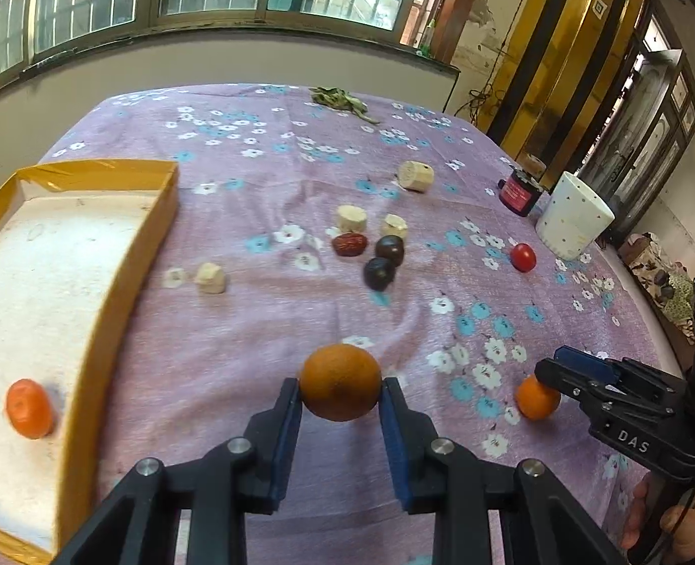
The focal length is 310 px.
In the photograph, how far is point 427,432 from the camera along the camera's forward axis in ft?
0.265

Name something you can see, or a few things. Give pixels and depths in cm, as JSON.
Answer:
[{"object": "tabletop", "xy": [222, 342], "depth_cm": 18.0}, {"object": "yellow tray", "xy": [141, 256], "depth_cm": 17.9}]

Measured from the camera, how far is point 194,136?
0.347 metres

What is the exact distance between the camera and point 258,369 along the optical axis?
6.85 inches

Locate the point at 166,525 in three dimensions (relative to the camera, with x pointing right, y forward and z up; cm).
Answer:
(-4.2, 4.5, -5.5)

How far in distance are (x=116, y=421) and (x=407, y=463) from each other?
0.531ft

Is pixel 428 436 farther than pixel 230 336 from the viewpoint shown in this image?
No

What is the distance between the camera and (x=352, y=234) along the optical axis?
0.254 metres

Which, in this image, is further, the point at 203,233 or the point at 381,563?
the point at 203,233

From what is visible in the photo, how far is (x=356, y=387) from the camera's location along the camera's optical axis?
0.108 metres

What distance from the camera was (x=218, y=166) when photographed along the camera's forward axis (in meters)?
0.307

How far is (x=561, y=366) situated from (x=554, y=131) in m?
1.473

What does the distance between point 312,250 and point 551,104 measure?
1.440 meters

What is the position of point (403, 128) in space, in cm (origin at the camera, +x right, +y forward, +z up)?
(10.5, 52.2, 28.9)

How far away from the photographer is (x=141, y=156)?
29.8 cm

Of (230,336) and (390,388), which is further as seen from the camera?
(230,336)

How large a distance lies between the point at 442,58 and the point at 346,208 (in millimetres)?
1340

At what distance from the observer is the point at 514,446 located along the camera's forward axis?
0.575 feet
